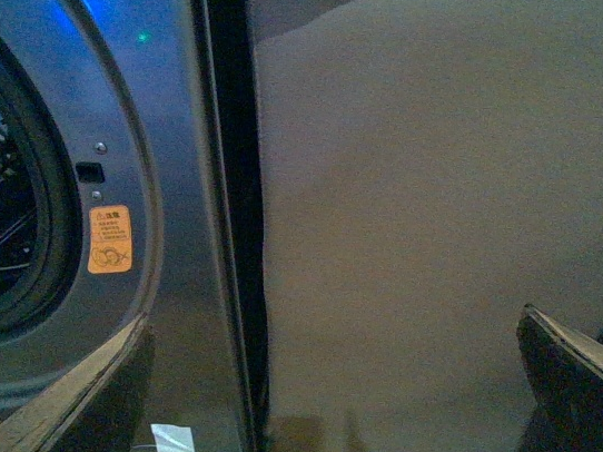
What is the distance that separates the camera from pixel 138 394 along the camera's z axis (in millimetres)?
91

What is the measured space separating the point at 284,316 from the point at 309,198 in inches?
5.14

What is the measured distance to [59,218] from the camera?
0.340 meters

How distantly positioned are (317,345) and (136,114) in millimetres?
268

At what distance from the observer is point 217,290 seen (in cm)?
36.2

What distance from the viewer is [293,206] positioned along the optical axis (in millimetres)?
344

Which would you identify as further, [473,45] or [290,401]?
[290,401]

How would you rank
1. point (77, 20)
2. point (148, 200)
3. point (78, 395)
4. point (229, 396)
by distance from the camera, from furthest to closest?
1. point (229, 396)
2. point (148, 200)
3. point (77, 20)
4. point (78, 395)

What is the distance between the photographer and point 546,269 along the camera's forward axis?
0.363 metres

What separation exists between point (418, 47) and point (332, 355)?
0.957 feet

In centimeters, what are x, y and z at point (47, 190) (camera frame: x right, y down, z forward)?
(-19.2, -2.7, 32.7)

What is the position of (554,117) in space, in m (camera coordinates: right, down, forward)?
(0.167, -0.072, 0.294)

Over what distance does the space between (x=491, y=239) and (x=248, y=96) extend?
0.216m

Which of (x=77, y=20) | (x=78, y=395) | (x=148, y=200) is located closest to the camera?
(x=78, y=395)

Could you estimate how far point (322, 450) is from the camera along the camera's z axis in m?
0.536

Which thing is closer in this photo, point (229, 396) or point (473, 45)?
point (473, 45)

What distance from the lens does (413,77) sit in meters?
0.283

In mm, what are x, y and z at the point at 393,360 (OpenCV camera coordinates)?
(89, 130, 433)

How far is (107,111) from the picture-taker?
286mm

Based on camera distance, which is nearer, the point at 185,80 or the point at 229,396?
the point at 185,80

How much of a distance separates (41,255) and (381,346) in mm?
311

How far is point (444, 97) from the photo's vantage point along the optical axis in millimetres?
289

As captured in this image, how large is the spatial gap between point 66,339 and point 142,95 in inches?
10.32
